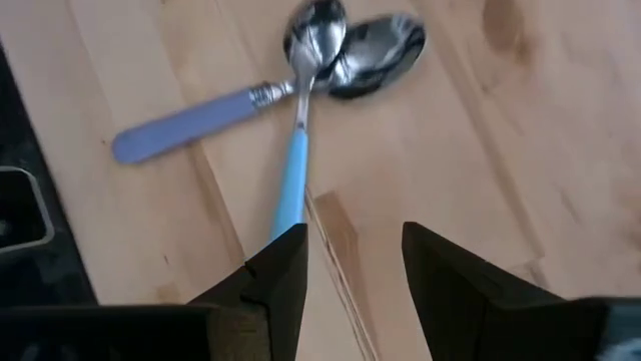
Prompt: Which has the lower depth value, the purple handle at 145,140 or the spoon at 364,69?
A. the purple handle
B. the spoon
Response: B

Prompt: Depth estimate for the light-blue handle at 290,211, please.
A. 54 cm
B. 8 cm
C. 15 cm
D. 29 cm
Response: C

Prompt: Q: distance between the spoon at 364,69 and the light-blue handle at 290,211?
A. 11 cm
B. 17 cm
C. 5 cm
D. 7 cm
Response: D

